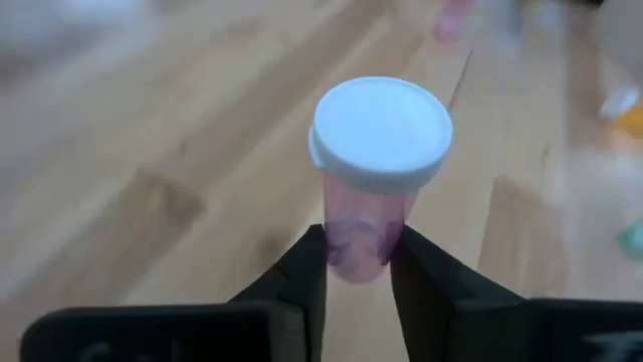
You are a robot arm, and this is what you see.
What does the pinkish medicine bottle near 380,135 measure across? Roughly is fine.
1 in.
